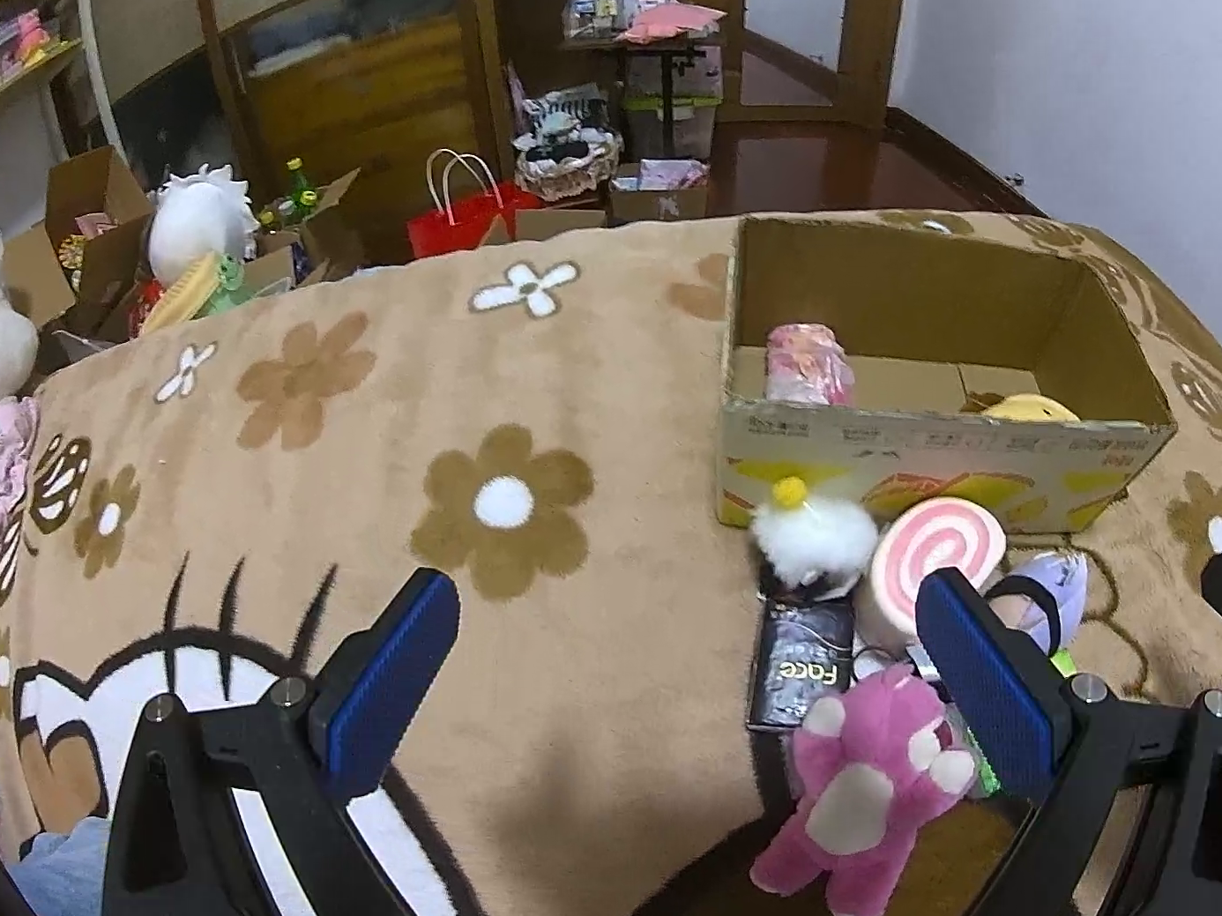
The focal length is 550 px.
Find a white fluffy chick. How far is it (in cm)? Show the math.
Location: (806, 534)
Edges: (753, 516), (868, 565)
Size in the image = √((868 - 753)² + (565 - 516)²) = 125 px
Actual size ≈ 6.0 cm
Depth = focal length × actual size / size in the image = 550 × 6.0 / 125 = 26.4 cm
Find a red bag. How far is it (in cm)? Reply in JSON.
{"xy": [453, 228], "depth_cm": 82.6}
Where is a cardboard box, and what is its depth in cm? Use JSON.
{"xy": [942, 323], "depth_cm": 34.5}
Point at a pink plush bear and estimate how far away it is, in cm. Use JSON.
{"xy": [879, 761], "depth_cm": 17.6}
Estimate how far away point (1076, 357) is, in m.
0.304
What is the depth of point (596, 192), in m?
1.250
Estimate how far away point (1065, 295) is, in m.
0.306
